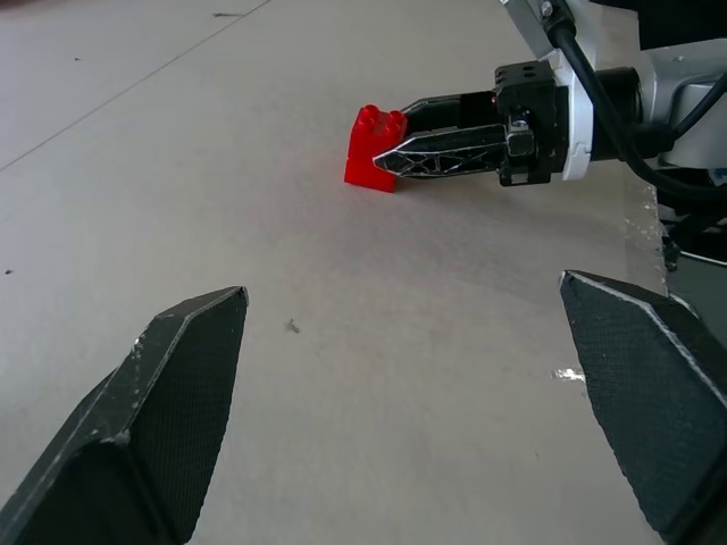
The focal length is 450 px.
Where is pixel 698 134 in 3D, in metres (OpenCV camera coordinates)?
(0.158, -0.066, 0.209)

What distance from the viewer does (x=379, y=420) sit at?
180mm

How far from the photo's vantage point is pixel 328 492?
0.160m

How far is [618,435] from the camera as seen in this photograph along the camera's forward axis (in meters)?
0.080

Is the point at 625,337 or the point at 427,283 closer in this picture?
the point at 625,337

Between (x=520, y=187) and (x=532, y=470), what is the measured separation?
0.602 ft

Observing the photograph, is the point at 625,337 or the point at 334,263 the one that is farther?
the point at 334,263

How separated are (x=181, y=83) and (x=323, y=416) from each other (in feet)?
0.964

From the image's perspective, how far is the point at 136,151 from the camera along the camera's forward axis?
28.6 cm

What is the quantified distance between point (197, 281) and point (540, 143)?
0.603ft

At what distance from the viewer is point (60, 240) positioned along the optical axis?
23.2cm

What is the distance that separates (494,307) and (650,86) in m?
0.127

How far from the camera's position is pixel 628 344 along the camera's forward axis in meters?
0.076

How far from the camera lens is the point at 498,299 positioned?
22.8 cm

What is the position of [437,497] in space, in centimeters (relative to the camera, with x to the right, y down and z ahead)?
(2.7, 8.1, 16.1)

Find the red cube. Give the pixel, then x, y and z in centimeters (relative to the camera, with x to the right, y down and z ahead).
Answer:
(370, 149), at (0.4, -7.5, 26.6)

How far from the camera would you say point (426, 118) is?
0.265 metres

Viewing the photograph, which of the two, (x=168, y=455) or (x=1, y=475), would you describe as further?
(x=1, y=475)
